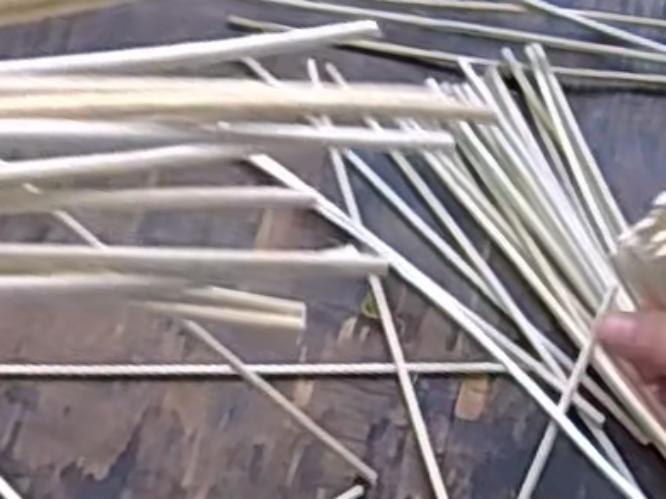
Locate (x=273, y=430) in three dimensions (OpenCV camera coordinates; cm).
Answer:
(-3.8, 12.5, 83.6)

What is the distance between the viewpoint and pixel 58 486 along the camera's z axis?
85.6 cm

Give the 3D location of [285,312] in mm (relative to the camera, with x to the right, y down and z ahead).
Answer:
(-16, 23, 446)

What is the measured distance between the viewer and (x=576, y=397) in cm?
78.6

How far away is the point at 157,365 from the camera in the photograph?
2.841ft

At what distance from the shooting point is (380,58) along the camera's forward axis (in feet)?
2.792

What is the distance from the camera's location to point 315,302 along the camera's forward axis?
2.828 feet

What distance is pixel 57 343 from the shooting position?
886 millimetres

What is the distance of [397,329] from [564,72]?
0.786 feet

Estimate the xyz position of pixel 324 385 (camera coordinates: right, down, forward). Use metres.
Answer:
(-0.003, 0.096, 0.849)

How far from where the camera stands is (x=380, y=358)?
836 mm

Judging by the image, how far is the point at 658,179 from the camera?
0.844 metres

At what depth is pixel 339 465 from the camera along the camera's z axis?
2.685ft
